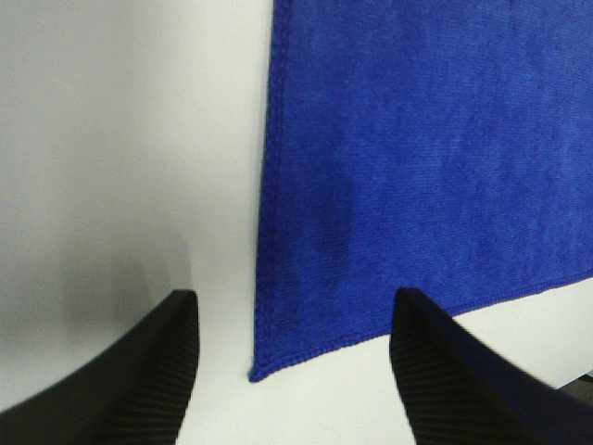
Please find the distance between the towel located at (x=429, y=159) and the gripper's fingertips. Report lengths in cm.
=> Close to 7.8 cm.
